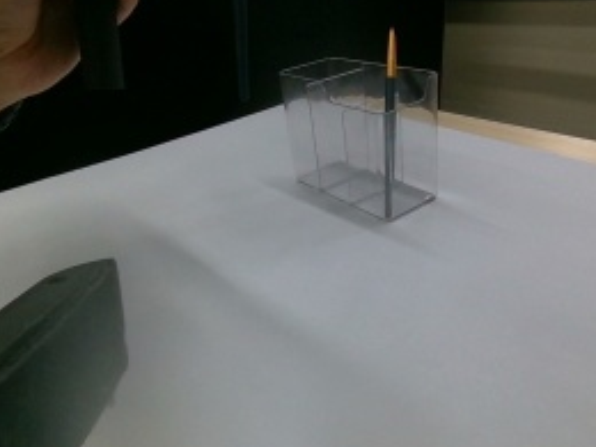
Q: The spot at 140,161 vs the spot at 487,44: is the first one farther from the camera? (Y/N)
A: N.
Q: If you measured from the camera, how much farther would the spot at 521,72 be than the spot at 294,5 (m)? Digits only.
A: 0.39
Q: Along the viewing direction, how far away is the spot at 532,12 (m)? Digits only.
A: 1.44
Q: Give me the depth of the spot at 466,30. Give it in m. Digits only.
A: 1.62
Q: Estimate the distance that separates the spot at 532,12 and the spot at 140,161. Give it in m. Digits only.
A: 1.33
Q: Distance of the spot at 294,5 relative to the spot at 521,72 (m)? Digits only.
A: 0.80
